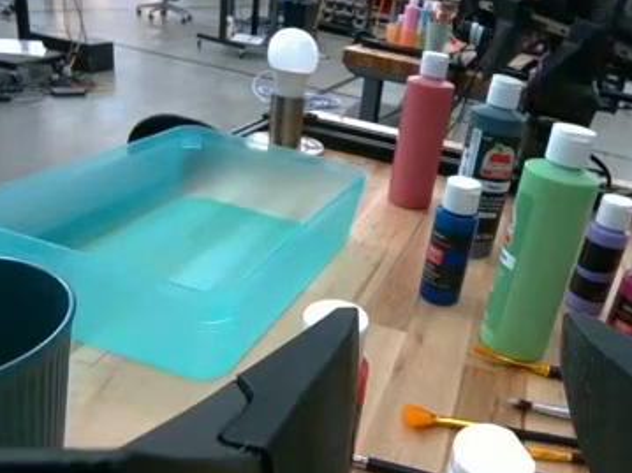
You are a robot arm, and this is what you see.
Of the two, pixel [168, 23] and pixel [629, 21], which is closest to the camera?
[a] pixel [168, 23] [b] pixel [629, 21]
b

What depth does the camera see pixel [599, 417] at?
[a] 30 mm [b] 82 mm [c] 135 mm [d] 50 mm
b

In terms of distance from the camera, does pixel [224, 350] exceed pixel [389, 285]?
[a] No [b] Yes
a

